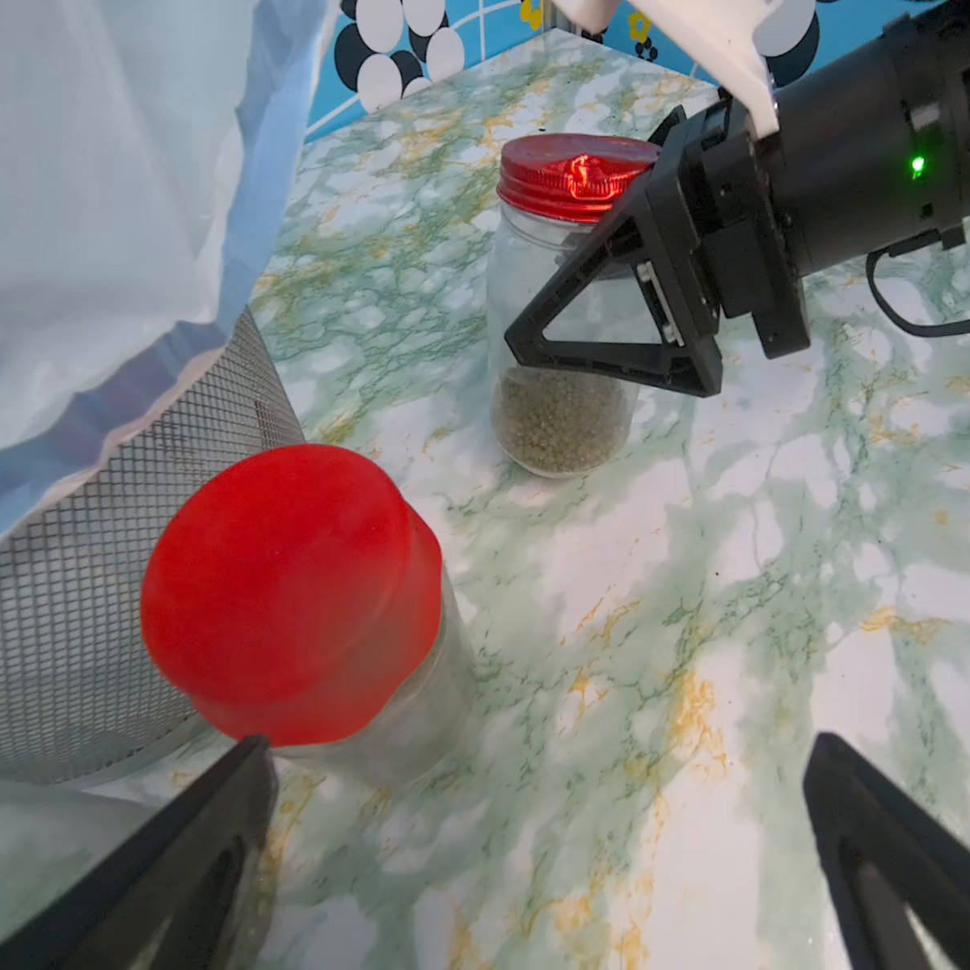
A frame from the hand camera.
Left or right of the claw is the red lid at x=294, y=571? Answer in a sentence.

In the photo, the red lid at x=294, y=571 is found to the left of the gripper.

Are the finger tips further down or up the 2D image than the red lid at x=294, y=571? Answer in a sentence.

In the 2D image, the finger tips appear further down.

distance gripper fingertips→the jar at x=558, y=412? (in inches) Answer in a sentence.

Distance from the claw tips to the jar at x=558, y=412 is estimated at 6 inches.

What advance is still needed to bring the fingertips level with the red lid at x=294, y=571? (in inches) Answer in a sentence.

The approach depth from the fingertips to the red lid at x=294, y=571 is about 2 inches.

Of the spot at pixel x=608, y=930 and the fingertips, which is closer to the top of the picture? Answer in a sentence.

The fingertips are nearer the top of the picture than the spot at pixel x=608, y=930.

